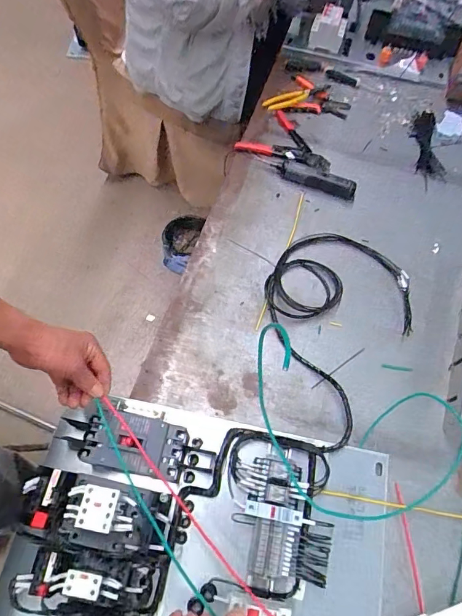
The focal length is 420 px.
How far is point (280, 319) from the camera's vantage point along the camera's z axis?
0.747 meters

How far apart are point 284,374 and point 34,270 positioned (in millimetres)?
1198

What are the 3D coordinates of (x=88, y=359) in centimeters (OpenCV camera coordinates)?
(-19.2, 7.0, 57.2)

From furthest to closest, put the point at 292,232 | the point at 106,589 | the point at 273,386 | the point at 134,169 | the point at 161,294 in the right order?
the point at 134,169, the point at 161,294, the point at 292,232, the point at 273,386, the point at 106,589

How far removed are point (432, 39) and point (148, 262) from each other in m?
1.027

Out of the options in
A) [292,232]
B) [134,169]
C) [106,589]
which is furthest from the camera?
[134,169]

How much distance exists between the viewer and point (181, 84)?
1.151m

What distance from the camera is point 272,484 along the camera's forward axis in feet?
1.848

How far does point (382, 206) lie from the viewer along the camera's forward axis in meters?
0.860

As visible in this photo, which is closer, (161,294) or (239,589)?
(239,589)

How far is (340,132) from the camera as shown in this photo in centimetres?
94.9

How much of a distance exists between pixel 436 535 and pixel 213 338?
447mm

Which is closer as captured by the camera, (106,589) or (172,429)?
(106,589)

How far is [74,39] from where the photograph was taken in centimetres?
178.9

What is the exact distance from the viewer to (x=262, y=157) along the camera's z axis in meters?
0.896

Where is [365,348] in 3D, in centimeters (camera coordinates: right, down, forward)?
(23.4, 7.0, 73.6)

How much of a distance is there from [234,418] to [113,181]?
1.266m

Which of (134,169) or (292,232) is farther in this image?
(134,169)

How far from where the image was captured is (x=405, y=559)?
60.3 cm

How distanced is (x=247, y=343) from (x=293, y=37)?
2.712 feet

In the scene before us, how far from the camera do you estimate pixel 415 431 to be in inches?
26.55

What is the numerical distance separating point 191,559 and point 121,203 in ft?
4.412

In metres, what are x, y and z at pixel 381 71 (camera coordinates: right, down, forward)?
(0.373, -0.586, 1.050)
